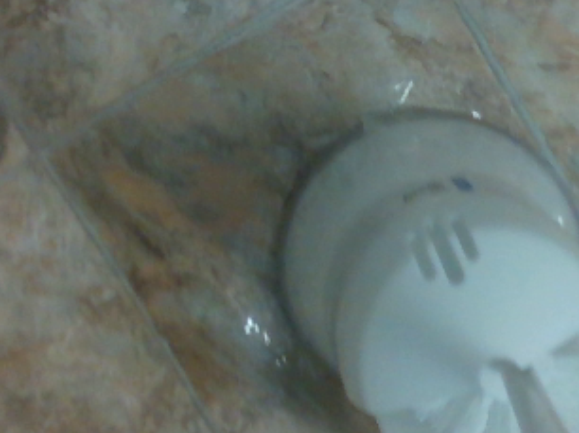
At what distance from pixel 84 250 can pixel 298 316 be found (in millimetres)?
101

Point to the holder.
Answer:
[407,242]

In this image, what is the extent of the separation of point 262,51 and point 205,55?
25 mm

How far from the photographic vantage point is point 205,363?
0.545 metres

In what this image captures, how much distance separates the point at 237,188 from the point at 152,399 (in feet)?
0.349

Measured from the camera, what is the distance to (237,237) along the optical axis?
0.534 metres

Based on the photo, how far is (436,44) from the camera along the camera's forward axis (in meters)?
0.516

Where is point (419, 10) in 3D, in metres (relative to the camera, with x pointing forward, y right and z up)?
(0.514, 0.059, 0.094)

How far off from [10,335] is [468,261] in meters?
0.256

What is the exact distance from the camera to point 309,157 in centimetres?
52.5

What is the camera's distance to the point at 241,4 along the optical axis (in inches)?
20.27

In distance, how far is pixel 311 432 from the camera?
1.808ft

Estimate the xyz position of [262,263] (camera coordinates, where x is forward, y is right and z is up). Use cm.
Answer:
(53.6, -1.3, -2.2)

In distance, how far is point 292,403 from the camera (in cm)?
54.8

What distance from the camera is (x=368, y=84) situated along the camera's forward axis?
1.705 ft
